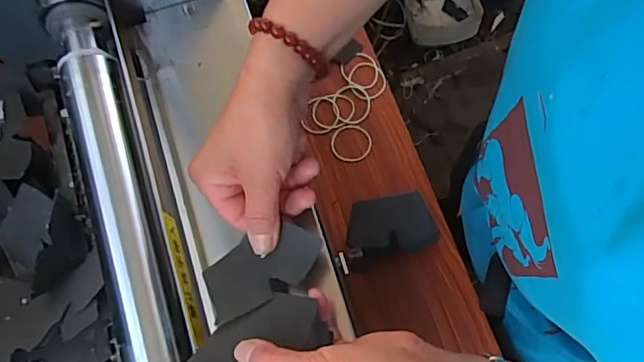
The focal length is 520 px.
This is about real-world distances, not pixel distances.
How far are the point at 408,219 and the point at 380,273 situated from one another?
0.254 feet

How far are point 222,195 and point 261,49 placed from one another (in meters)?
0.10

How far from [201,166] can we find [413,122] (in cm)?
108.0

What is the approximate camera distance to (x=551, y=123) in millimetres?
229

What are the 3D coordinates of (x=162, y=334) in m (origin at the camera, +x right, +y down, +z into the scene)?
(-0.104, 0.103, 0.354)

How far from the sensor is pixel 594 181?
0.675 feet

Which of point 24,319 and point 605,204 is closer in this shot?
point 605,204

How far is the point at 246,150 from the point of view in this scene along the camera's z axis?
1.096 ft

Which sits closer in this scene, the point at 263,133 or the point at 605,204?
the point at 605,204

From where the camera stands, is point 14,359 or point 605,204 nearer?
point 605,204

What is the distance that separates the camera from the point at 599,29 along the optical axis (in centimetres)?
20.9

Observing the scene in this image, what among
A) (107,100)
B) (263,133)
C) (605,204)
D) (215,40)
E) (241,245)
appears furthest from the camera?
(215,40)

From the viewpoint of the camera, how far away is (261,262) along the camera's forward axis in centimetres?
36.0

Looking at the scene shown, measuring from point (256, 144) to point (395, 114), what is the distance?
1.107 feet

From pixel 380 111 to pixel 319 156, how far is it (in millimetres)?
94

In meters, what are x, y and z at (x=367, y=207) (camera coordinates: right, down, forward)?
(0.050, 0.029, 0.548)

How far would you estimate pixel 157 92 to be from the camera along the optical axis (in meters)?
0.46

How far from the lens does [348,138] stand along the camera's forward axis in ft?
2.08

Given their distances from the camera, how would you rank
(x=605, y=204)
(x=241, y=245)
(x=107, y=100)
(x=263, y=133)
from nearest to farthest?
(x=605, y=204) < (x=263, y=133) < (x=241, y=245) < (x=107, y=100)

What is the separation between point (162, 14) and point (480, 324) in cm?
42.4

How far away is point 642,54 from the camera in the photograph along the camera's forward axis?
0.622ft

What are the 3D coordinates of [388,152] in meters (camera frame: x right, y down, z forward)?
(0.081, -0.034, 0.622)

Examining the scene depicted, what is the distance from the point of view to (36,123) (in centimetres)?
55.1
